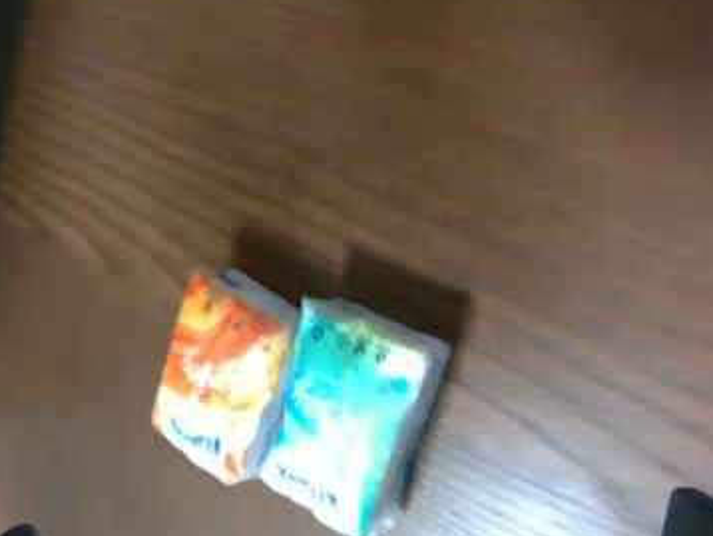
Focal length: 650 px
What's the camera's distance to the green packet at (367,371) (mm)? 214 mm.
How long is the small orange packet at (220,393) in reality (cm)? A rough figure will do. 8 cm.
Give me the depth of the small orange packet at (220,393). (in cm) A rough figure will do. 25 cm.
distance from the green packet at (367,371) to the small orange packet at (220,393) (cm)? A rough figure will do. 7 cm.
